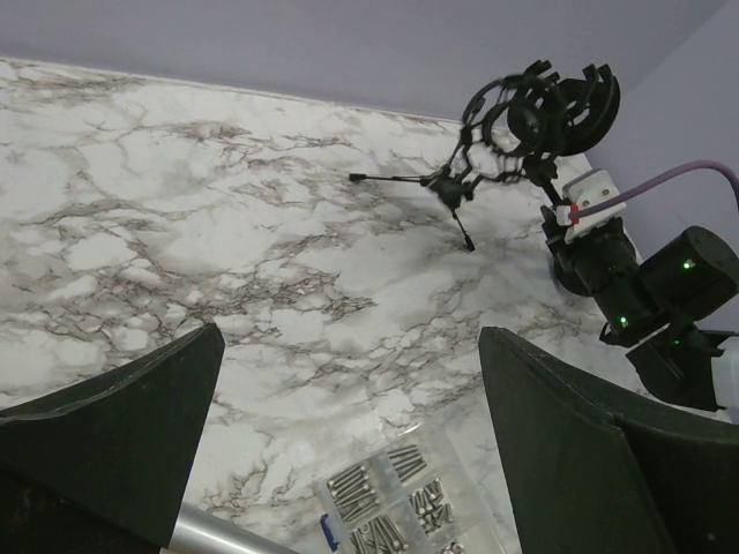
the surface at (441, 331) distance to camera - 55.5 cm
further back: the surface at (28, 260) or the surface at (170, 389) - the surface at (28, 260)
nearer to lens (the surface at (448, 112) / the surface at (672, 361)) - the surface at (672, 361)
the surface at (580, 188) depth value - 43.3 cm
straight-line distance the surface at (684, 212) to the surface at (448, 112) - 44.5 cm
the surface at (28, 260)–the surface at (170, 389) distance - 40.2 cm
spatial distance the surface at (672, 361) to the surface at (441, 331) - 23.9 cm
